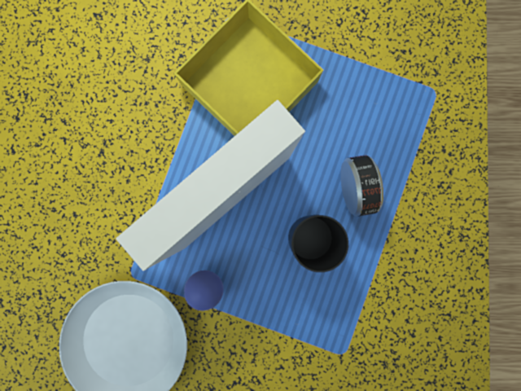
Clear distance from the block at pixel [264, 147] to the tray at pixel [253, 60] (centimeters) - 0.5 centimeters
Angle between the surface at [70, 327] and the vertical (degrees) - 48 degrees
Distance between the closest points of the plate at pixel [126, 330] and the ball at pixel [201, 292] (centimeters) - 2.3 centimeters
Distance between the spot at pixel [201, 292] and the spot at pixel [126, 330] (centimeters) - 15.3 centimeters
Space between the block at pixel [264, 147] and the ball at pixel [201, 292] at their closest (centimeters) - 3.9 centimeters
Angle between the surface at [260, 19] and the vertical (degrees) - 0 degrees
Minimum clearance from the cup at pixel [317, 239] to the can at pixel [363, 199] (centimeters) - 3.0 centimeters
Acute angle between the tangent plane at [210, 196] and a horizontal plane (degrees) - 0 degrees
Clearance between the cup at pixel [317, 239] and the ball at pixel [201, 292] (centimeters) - 11.1 centimeters
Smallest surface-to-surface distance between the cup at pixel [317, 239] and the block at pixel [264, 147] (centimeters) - 7.8 centimeters
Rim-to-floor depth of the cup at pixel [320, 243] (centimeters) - 8.2 centimeters
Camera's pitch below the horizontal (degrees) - 88 degrees
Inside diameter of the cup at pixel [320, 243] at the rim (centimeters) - 7.0 centimeters
